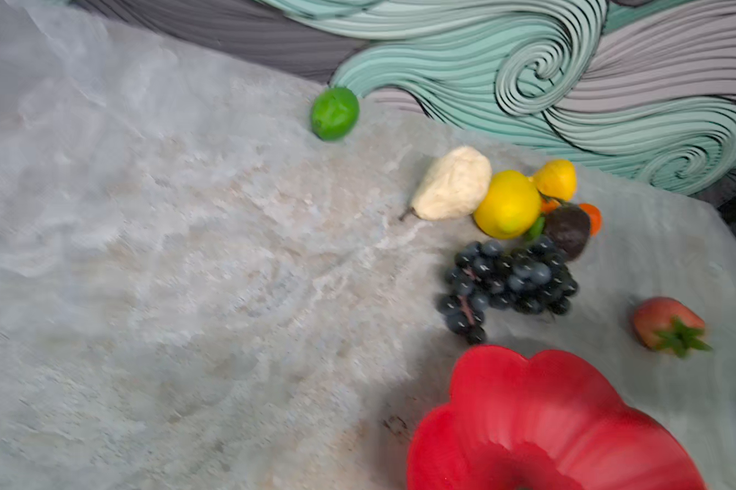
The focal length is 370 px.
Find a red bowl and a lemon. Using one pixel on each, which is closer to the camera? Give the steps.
Red bowl: pixel (534, 424), depth ≈ 31.1 cm
Lemon: pixel (509, 211), depth ≈ 41.7 cm
Depths: 31.1 < 41.7
Closer: red bowl
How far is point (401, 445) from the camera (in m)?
0.283
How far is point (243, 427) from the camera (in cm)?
26.2
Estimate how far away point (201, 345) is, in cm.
28.4
